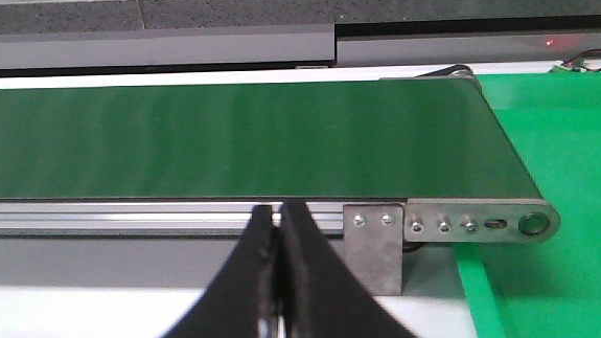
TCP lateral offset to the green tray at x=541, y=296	right: 0.153 meters
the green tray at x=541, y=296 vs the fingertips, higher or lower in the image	lower
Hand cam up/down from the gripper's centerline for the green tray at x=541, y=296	down
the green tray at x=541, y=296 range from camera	0.305 meters
